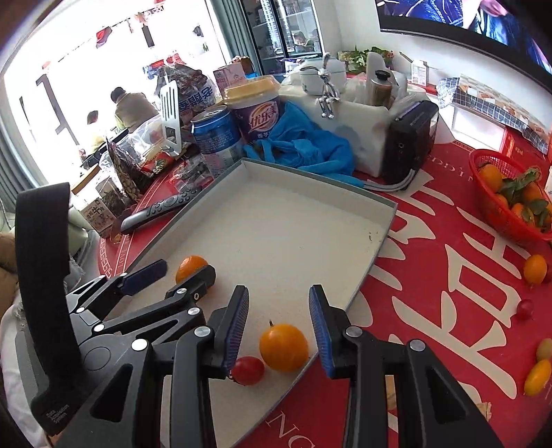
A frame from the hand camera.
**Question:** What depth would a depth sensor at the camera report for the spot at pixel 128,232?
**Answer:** 296 mm.

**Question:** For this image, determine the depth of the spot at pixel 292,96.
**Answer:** 261 mm.

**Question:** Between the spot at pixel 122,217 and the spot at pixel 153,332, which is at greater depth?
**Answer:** The spot at pixel 122,217.

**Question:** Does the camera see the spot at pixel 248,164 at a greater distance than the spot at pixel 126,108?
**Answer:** No.

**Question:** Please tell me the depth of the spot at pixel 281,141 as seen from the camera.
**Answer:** 271 mm.

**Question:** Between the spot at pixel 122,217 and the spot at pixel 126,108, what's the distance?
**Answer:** 1731 mm.

